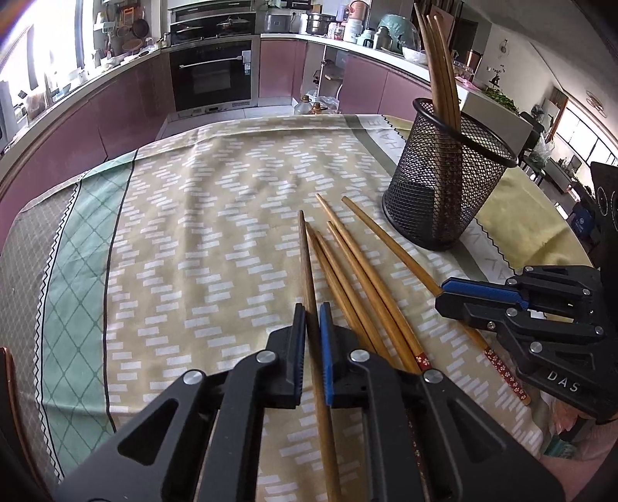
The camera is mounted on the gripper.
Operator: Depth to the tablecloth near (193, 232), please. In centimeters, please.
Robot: about 16.2 cm
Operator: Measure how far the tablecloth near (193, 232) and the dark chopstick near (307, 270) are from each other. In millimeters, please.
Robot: about 90 mm
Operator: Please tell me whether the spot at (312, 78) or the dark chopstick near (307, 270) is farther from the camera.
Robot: the spot at (312, 78)
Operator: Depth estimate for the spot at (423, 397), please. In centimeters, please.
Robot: about 6.0 cm
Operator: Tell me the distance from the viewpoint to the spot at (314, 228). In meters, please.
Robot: about 0.178 m
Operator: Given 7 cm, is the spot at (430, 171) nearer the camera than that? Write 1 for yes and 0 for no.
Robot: 0
